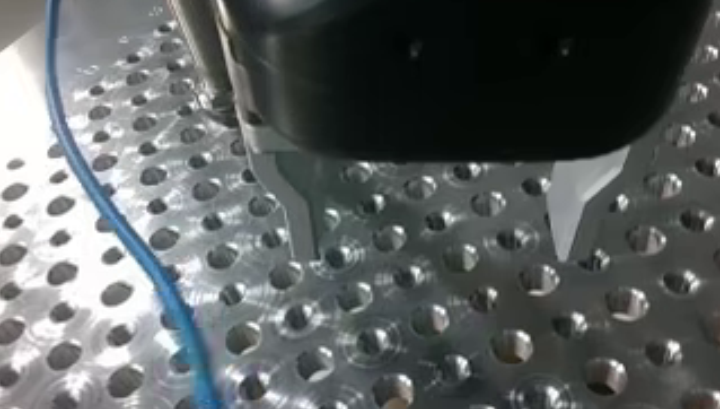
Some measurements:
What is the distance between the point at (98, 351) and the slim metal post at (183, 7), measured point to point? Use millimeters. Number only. 101
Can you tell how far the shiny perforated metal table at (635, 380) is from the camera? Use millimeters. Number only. 141
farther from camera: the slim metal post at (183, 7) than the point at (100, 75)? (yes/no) no
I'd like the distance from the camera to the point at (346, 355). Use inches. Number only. 6.2
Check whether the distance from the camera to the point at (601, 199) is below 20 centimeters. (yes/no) yes
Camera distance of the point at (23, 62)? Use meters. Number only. 0.275
